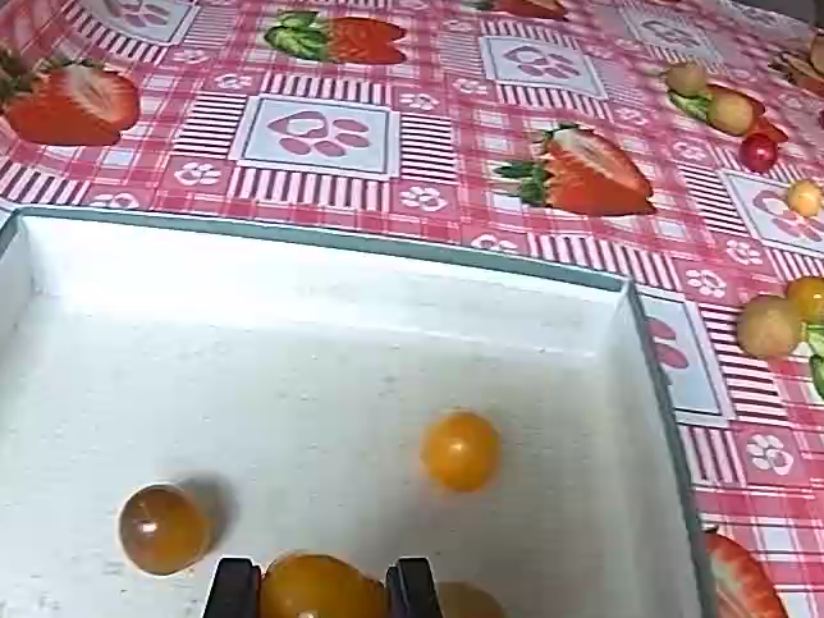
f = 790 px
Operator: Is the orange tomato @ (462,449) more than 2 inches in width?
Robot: no
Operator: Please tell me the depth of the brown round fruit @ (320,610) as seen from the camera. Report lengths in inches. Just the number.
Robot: 4
